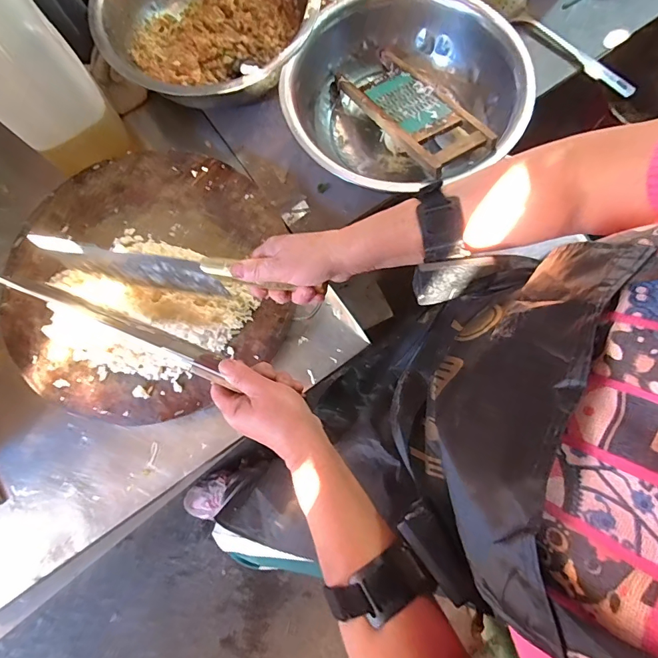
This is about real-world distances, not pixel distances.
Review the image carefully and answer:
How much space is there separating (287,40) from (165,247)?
1.369ft

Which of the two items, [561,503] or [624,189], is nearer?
[561,503]

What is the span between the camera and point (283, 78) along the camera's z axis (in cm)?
56.0

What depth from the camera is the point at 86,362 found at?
54.9cm

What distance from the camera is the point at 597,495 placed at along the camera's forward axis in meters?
0.194

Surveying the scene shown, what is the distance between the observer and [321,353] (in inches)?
23.18

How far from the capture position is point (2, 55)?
0.439 meters

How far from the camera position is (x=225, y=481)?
0.953 metres

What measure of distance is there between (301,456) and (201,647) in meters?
0.930

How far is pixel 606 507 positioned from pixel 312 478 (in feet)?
0.717

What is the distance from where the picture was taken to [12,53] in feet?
1.449

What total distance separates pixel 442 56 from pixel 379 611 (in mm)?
734

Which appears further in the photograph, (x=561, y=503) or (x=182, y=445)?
(x=182, y=445)

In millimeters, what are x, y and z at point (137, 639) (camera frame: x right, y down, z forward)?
(-442, 712, 1006)

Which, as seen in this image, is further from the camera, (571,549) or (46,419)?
(46,419)

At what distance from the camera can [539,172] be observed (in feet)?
1.049

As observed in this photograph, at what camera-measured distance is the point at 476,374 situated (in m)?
0.280

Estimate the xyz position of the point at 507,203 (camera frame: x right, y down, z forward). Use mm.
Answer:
(147, -104, 332)

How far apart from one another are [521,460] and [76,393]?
0.545m

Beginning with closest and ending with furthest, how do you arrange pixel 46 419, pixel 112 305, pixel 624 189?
1. pixel 624 189
2. pixel 112 305
3. pixel 46 419

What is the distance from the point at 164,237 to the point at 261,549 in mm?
437

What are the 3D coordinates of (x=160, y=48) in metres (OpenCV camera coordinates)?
(-0.285, -0.474, 0.674)

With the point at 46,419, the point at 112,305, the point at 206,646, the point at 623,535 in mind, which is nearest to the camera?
the point at 623,535
